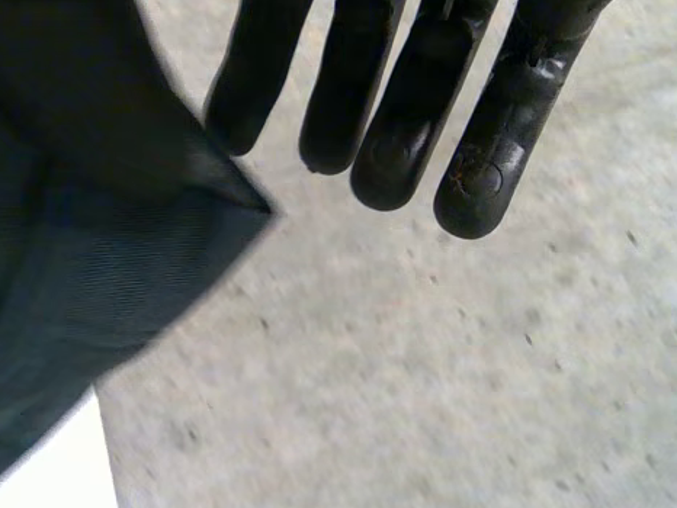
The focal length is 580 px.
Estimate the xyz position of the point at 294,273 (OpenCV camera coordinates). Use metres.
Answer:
(-0.043, 0.018, 0.548)

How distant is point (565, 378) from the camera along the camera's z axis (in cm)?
51.8

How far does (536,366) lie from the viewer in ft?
1.71

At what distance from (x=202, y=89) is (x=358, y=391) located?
350mm

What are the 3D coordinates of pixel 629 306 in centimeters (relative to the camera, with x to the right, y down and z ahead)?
(25.9, 4.7, 53.1)

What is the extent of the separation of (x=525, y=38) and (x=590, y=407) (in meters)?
0.46

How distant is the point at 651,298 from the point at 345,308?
0.27 metres

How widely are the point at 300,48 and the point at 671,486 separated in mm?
530

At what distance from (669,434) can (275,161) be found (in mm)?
424

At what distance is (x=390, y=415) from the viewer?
20.24 inches

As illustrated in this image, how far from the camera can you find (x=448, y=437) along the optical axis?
508mm

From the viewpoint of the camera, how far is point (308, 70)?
601 millimetres

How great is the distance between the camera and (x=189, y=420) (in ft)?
1.70

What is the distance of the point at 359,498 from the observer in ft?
1.64

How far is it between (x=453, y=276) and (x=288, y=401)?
19.0cm

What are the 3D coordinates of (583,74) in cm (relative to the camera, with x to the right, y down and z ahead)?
(24.8, -18.3, 59.0)

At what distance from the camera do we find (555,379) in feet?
1.70

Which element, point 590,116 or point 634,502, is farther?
point 590,116

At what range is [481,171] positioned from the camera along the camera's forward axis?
0.12 m
